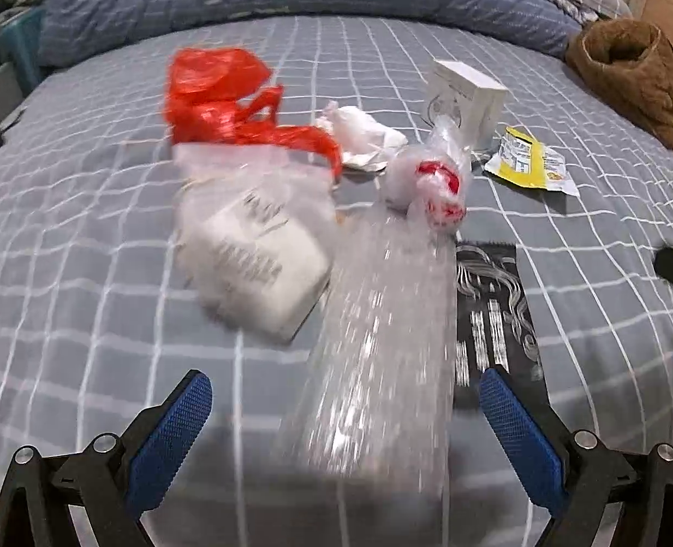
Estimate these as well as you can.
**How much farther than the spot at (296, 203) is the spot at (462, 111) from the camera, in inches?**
Looks like 3.1in.

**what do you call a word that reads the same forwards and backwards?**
it's called a palindrome.

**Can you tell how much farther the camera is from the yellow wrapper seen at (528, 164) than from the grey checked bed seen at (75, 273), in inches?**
Depth difference is 3.1in.

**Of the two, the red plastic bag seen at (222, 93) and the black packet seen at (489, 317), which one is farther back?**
The red plastic bag.

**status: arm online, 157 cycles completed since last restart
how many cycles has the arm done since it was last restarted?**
157 cycles

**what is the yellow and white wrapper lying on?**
the grey checked bedding

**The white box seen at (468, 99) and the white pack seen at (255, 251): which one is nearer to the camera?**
the white pack

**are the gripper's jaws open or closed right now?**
the gripper is open, with its two blue pads spread wide apart.

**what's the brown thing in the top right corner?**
it's a bunched-up piece of soft, fuzzy brown fabric.

